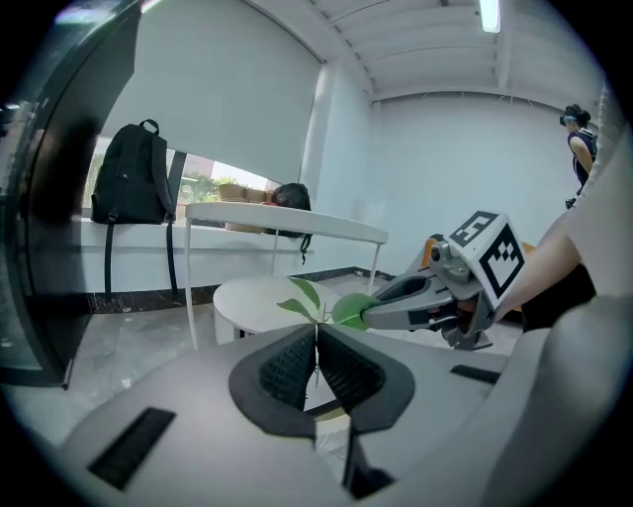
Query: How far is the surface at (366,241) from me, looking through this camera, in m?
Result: 0.269 m
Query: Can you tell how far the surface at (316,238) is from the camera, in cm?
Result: 125.9 cm
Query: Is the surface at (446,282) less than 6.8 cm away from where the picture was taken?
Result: Nope
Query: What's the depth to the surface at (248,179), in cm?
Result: 98.1 cm
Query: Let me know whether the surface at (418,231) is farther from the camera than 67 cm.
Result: Yep
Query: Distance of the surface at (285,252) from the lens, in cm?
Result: 103.7 cm
